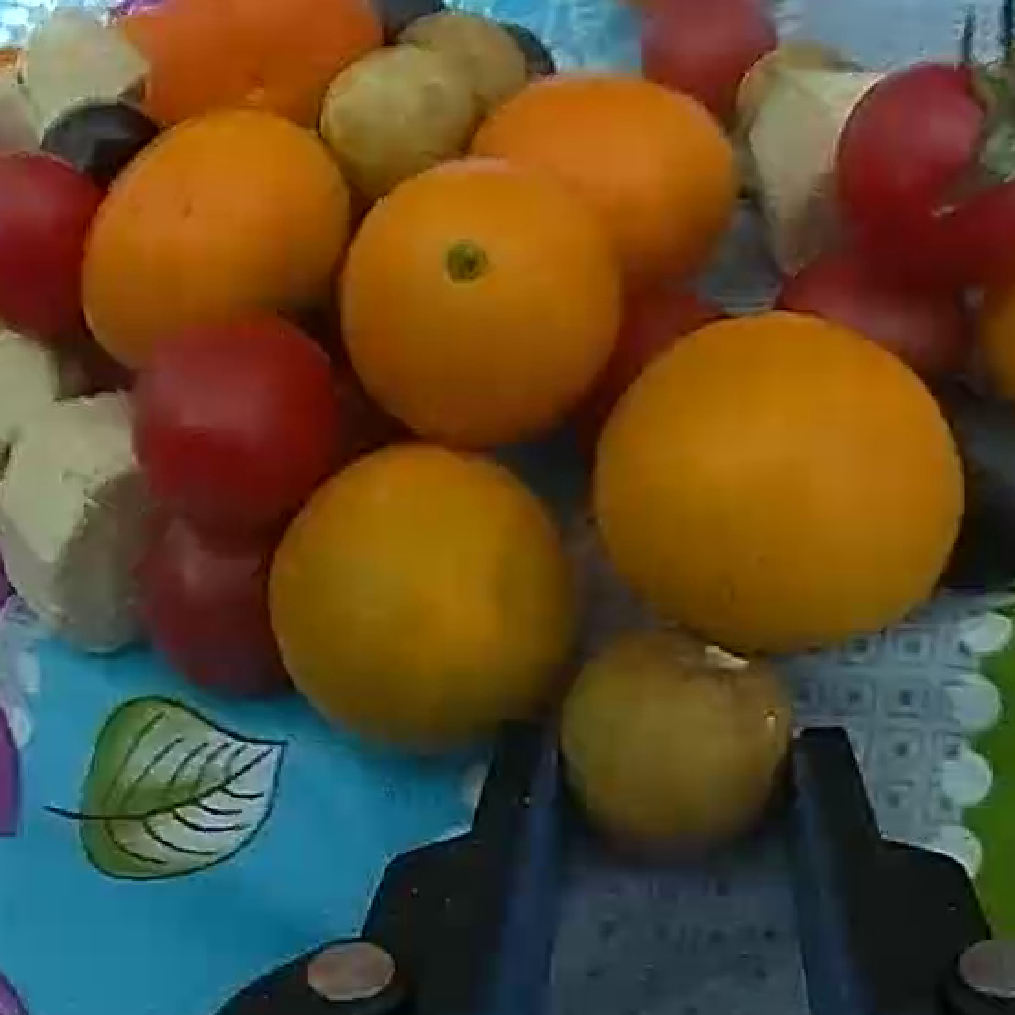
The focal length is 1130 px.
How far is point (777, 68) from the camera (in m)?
0.171
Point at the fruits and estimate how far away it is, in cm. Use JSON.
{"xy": [494, 281], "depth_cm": 11.7}
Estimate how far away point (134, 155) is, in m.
0.154
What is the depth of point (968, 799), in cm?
11.8
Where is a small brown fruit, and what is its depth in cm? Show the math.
Position in the image: (678, 740)
Endpoints: (630, 845), (708, 645)
Apparent span = √((708 − 630)² + (845 − 645)²) = 215 px
Real span ≈ 2.3 cm
Distance = focal length × real span / apparent span = 1130 × 2.3 / 215 = 12.1 cm
